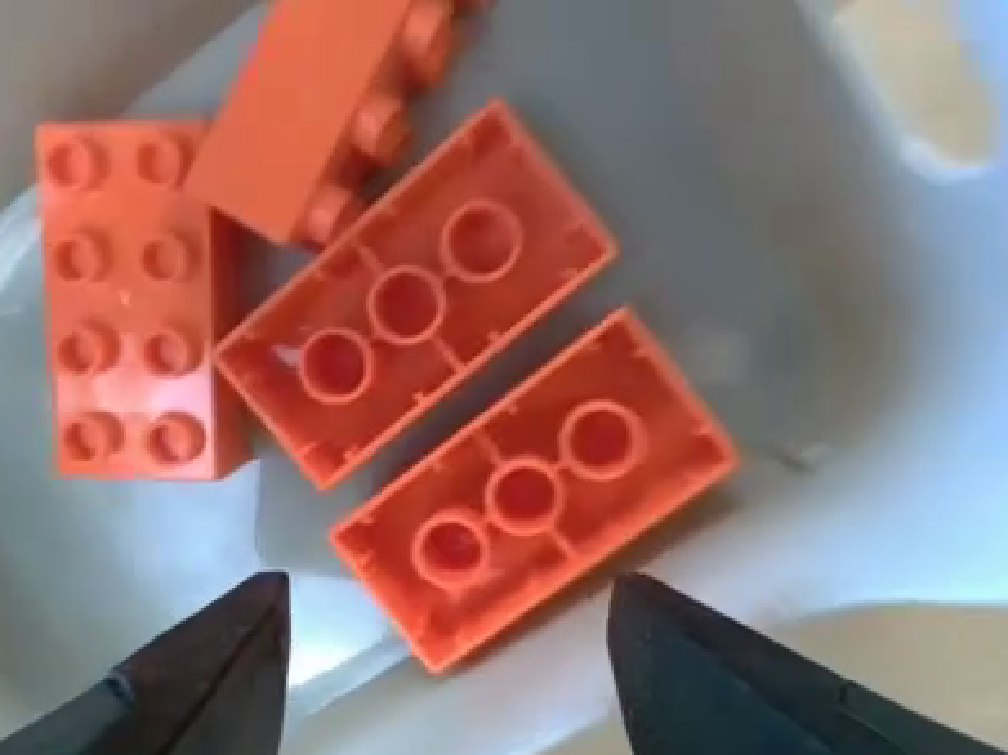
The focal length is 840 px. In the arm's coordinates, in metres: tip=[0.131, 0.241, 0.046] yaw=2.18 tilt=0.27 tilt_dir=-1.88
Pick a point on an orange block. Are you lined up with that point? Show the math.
Orange block: at (596, 449)
Where the gripper would land: (483, 549)
Gap right in the image ≈ 0.018 m
Gap up in the image ≈ 0.018 m
Image right, in the arm's axes = (cos(yaw), sin(yaw)) = (cos(2.18), sin(2.18)) = (-0.572, 0.820)
Image up, in the arm's axes = (-sin(yaw), cos(yaw)) = (-0.820, -0.572)
Move = gap right * image right + gap up * image up = 0.018 * (-0.572, 0.820) + 0.018 * (-0.820, -0.572) = (-0.025, 0.004) m
Goal = tip + move = (0.131, 0.241) + (-0.025, 0.004) = (0.106, 0.245) m
Distance to move = sqrt((-0.025)^2 + 0.004^2) = 0.025 m
Lined up (within 0.02 m)? 0.025 >= 0.02, so no
